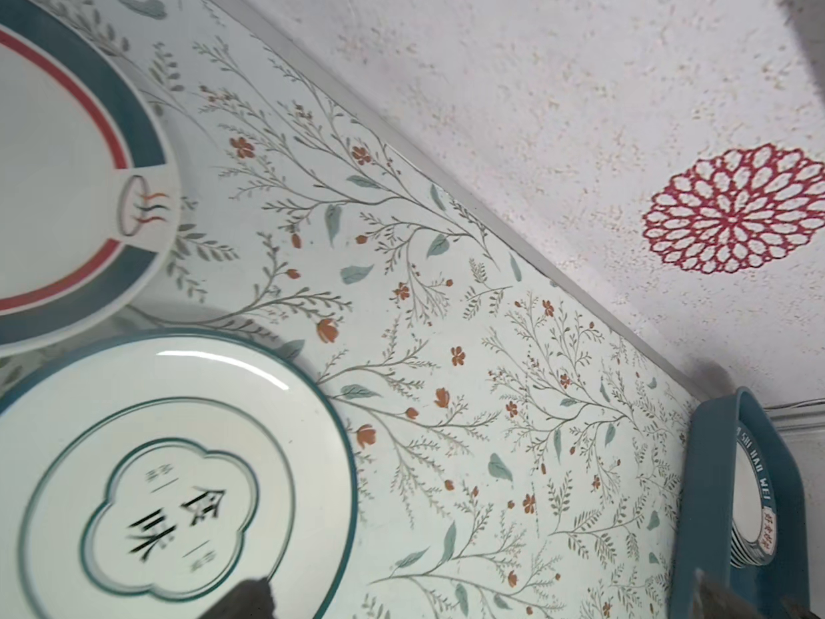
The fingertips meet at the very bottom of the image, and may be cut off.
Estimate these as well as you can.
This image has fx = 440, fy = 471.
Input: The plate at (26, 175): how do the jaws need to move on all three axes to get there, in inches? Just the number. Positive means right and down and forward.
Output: (-8.8, -2.4, 6.9)
